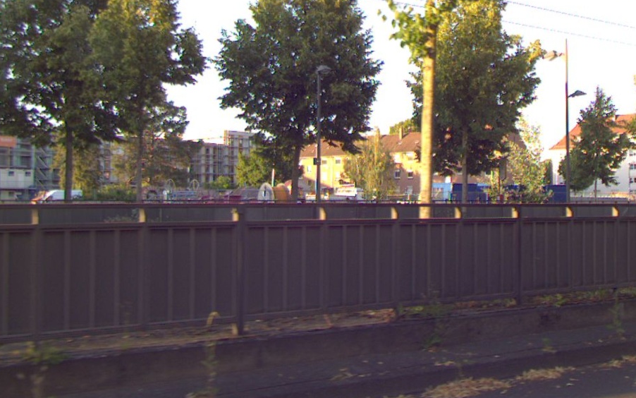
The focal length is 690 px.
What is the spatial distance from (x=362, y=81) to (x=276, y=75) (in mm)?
4512

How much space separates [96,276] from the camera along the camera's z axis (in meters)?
4.80

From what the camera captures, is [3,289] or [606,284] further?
[606,284]

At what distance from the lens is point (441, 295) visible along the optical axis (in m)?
6.21

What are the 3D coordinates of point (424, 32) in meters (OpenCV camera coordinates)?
(1.04, -1.56, 6.72)

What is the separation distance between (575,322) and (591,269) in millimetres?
647

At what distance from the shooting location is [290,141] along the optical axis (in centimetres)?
3061

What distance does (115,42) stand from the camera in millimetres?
16377

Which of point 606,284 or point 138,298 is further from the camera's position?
point 606,284

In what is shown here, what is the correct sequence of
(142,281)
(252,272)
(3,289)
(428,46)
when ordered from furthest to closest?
(428,46) > (252,272) > (142,281) > (3,289)

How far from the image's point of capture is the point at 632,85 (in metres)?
27.3

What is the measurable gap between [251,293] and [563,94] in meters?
21.4

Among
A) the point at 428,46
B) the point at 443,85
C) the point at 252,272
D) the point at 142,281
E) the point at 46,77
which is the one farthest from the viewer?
the point at 46,77

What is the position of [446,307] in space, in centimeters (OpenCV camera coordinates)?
(115, 93, 621)

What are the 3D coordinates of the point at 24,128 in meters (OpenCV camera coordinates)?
(-10.97, -2.57, 26.31)

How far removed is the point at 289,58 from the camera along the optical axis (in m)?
28.5

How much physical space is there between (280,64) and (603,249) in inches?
873

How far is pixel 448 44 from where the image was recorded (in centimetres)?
2042

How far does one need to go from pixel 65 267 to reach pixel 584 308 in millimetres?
4873

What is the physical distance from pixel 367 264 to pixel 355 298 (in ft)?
0.94

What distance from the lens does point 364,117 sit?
99.3ft

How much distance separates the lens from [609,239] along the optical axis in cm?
731

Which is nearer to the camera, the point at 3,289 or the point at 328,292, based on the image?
the point at 3,289
